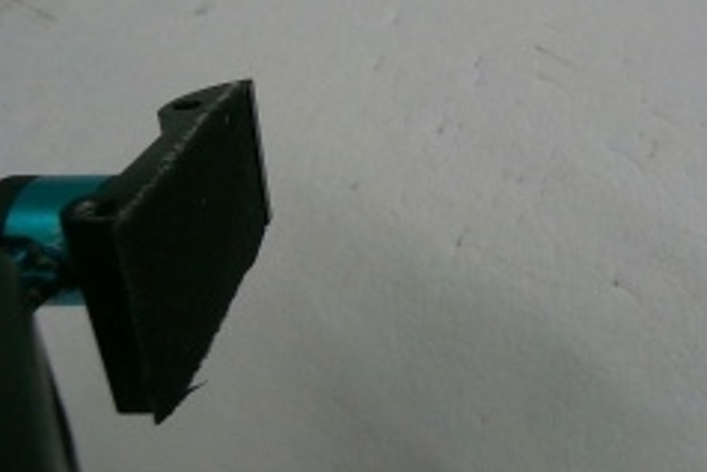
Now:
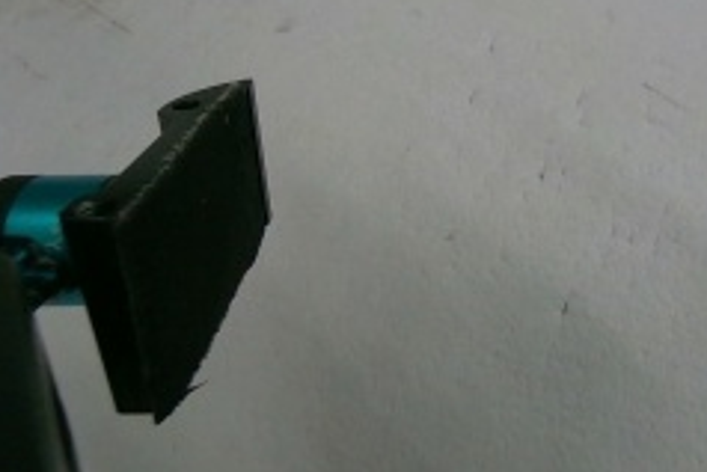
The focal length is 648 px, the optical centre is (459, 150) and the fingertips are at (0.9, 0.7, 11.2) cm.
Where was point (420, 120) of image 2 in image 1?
[329, 86]
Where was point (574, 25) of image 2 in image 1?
out of view
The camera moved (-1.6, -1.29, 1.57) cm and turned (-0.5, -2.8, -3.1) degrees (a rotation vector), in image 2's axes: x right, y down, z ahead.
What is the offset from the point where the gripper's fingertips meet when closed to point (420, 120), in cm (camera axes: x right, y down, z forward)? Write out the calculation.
Match in image 1: (329, 86)
Lens distortion: small
With the camera's turn undone = (329, 86) rotated by (0.5, 2.8, 3.1) degrees = (365, 75)
Parallax in x = 365 − 420 = -55 px
Pixels from centre = 365 − 459 = -94 px
Depth = (focal length × move right − pixels from centre × move ahead) / parallax = (648 × (-1.6) − (-94) × 1.57) / (-55) = (-1036.8 − (-147.58)) / (-55) = -889.22 / (-55) = 16.2 cm
Right of the camera = (x − centre x) × depth / focal length = (420 − 459) × 16.2 / 648 = -1.0 cm
Down from the camera = (y − centre y) × depth / focal length = (120 − 150) × 16.2 / 648 = -0.8 cm
From the fingertips = (right, down, depth) − fingertips = (-1.0, -0.8, 16.2) − (0.9, 0.7, 11.2) = (-1.9, -1.5, 5.0) cm
Would the fingertips close on that exact spot? no
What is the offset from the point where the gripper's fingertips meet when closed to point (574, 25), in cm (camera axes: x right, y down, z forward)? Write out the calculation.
Match in image 1: out of view, so can't triangulate
Depth ≈ 18.4 cm
Right of the camera = (x − centre x) × depth / focal length = (574 − 459) × 18.4 / 648 = 3.3 cm
Down from the camera = (y − centre y) × depth / focal length = (25 − 150) × 18.4 / 648 = -3.5 cm
From the fingertips = (right, down, depth) − fingertips = (3.3, -3.5, 18.4) − (0.9, 0.7, 11.2) = (2.4, -4.2, 7.2) cm
Would the fingertips close on that exact spot? no
